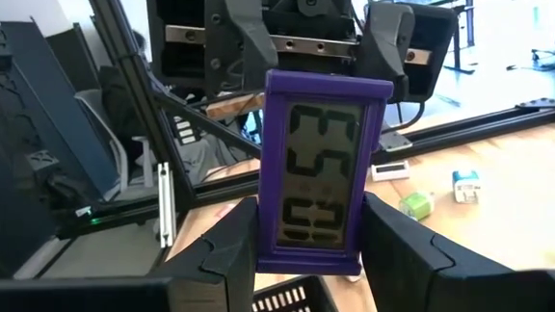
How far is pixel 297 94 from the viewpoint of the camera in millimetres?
85

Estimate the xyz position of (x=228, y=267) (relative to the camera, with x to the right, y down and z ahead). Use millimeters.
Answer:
(-10, 22, 62)

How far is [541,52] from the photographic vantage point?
3.373m

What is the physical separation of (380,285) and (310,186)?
0.033 m

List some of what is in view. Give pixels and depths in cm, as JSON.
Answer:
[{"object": "purple clock", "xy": [321, 171], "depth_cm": 9.2}]

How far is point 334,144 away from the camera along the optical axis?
8.9 cm

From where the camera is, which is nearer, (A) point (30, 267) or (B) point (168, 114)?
(B) point (168, 114)

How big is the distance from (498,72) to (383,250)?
4267mm

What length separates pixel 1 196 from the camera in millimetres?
2347

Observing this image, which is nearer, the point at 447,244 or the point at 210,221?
the point at 447,244

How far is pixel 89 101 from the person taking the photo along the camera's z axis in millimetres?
2349

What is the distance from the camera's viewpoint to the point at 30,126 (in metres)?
0.575

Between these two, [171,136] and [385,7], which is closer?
[385,7]

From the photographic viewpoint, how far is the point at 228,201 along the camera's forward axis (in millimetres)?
608

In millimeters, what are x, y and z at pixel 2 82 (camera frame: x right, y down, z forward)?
(-469, -126, 542)

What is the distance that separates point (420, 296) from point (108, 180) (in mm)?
3569

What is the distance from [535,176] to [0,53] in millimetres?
859

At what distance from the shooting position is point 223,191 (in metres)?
0.622
